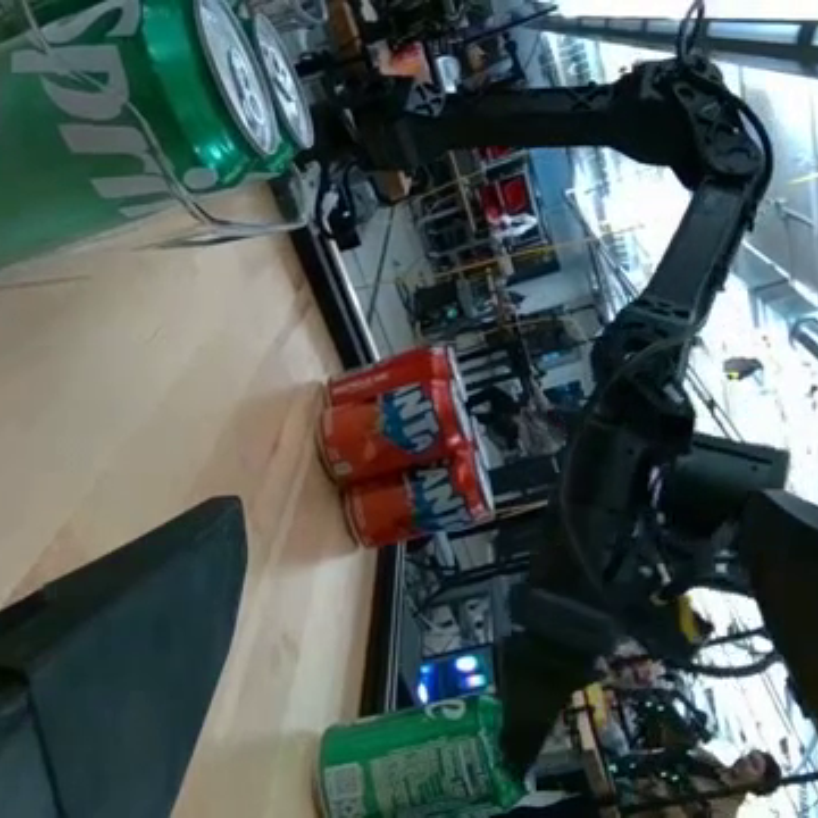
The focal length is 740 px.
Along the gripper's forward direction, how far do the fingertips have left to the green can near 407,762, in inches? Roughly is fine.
9 inches.

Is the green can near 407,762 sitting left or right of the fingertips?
Left.

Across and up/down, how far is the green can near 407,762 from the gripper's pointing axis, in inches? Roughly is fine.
Left by 1 inch and down by 11 inches.

